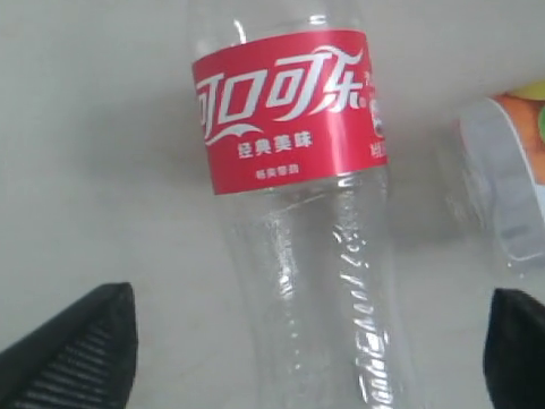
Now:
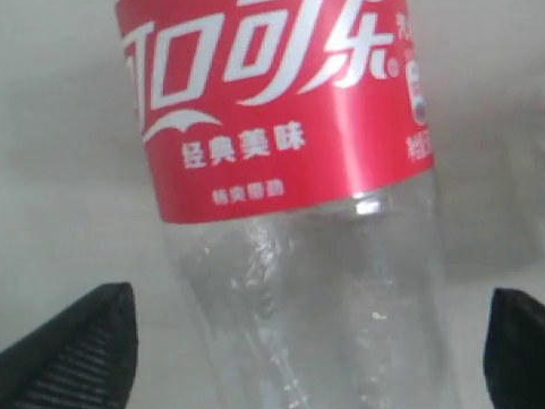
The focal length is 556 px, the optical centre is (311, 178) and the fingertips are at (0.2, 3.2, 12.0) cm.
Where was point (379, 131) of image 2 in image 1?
[353, 138]
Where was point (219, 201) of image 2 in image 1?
[260, 176]
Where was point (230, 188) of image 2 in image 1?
[267, 169]
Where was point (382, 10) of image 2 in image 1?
[356, 69]
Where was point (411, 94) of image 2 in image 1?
[373, 118]
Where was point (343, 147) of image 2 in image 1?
[333, 146]
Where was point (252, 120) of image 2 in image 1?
[281, 130]
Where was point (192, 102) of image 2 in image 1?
[245, 119]
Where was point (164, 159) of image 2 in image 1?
[225, 153]
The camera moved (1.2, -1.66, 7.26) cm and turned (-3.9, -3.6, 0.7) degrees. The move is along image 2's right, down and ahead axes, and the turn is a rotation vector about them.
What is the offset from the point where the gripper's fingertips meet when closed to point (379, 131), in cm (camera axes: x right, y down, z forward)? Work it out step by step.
Match in image 1: (353, 138)
Lens distortion: small
With the camera's turn undone = (353, 138) rotated by (3.9, 3.6, -0.7) degrees = (388, 99)
Shift in y = 99 - 131 = -32 px
Pixels from centre = 99 - 178 = -79 px
Depth = (focal length * move down - pixels from centre * move ahead) / shift = (556 * (-1.66) - (-79) * 7.26) / (-32) = (-922.96 - (-573.54)) / (-32) = -349.42 / (-32) = 10.9 cm
Right of the camera = (x - centre x) * depth / focal length = (379 - 311) * 10.9 / 556 = 1.3 cm
Down from the camera = (y - centre y) * depth / focal length = (131 - 178) * 10.9 / 556 = -0.9 cm
From the fingertips = (right, down, depth) - fingertips = (1.3, -0.9, 10.9) - (0.2, 3.2, 12.0) = (1.1, -4.1, -1.1) cm
Would the fingertips close on that exact spot? no
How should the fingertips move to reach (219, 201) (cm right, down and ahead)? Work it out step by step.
Match in image 1: (260, 176)
Lens distortion: small
With the camera's turn undone = (260, 176) rotated by (3.9, 3.6, -0.7) degrees = (295, 139)
Shift in x = 295 - 219 = 76 px
Pixels from centre = 295 - 311 = -16 px
Depth = (focal length * move right - pixels from centre * move ahead) / shift = (556 * 1.2 - (-16) * 7.26) / 76 = (667.2 - (-116.16)) / 76 = 783.36 / 76 = 10.3 cm
Right of the camera = (x - centre x) * depth / focal length = (219 - 311) * 10.3 / 556 = -1.7 cm
Down from the camera = (y - centre y) * depth / focal length = (201 - 178) * 10.3 / 556 = 0.4 cm
From the fingertips = (right, down, depth) - fingertips = (-1.7, 0.4, 10.3) - (0.2, 3.2, 12.0) = (-1.9, -2.8, -1.7) cm
Would the fingertips close on that exact spot? no
